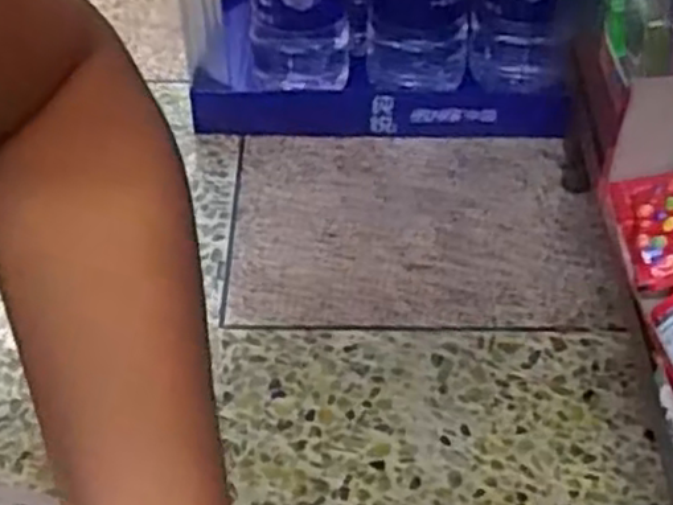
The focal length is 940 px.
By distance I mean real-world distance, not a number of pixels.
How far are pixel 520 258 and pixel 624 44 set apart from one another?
197 mm

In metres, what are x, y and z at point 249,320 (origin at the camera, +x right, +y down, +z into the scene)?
(-0.067, 0.052, 0.719)

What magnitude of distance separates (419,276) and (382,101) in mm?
169

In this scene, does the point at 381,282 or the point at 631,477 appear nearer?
the point at 631,477

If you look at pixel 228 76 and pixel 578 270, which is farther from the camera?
pixel 228 76

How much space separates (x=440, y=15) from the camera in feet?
2.617

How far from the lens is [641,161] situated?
0.567 metres

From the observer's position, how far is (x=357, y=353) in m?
0.695

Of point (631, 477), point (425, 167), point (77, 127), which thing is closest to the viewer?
point (77, 127)

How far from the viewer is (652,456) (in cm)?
63.2

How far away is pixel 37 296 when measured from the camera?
0.294 metres

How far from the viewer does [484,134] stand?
0.836 metres

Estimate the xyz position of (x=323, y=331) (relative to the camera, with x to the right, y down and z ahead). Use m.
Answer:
(-0.010, 0.059, 0.710)

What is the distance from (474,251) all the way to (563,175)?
0.112 metres

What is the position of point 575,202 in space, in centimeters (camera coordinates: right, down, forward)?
(19.6, -4.1, 78.1)

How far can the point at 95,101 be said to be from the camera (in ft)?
0.999

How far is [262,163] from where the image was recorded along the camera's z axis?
2.741 ft

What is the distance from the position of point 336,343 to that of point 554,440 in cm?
16.9

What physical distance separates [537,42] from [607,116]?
0.564 feet

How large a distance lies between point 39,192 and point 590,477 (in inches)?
17.75

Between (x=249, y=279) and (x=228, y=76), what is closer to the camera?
(x=249, y=279)

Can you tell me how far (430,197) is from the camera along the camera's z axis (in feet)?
2.605

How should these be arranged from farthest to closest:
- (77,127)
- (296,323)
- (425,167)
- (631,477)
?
(425,167) > (296,323) > (631,477) > (77,127)
